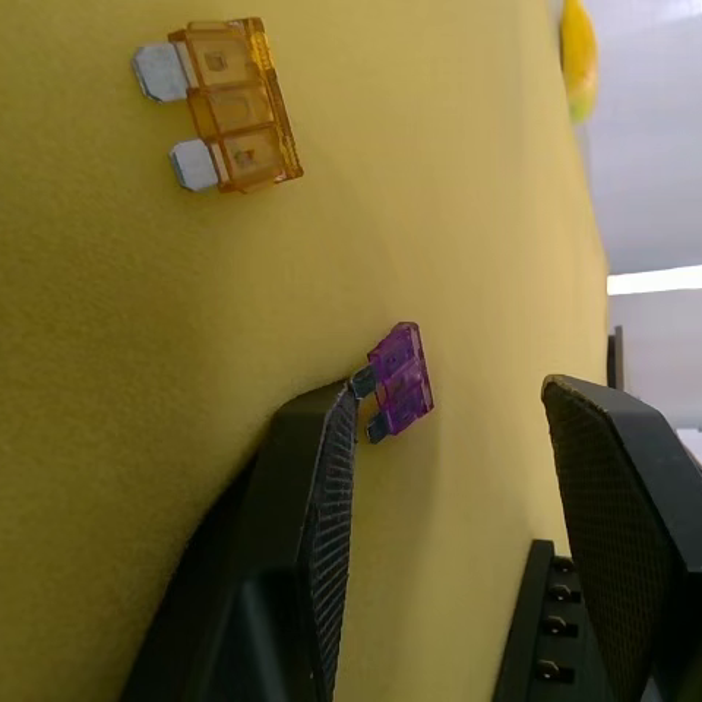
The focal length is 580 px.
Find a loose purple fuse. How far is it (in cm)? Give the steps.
Position in the image: (399, 383)
Edge pixels: (381, 339), (401, 429)
Apparent size = sqrt((401 - 381)**2 + (429 - 339)**2) = 92 px
Actual size ~ 1.6 cm
Depth = focal length * actual size / apparent size = 580 * 1.6 / 92 = 10.1 cm
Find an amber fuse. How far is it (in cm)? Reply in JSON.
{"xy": [228, 107], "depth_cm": 6.7}
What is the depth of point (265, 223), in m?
0.078
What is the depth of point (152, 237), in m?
0.062
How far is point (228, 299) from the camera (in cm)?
7.1
